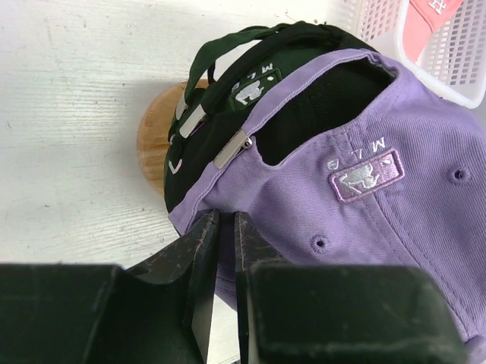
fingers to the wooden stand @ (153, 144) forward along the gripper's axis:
6.4 inches
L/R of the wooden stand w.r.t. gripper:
left
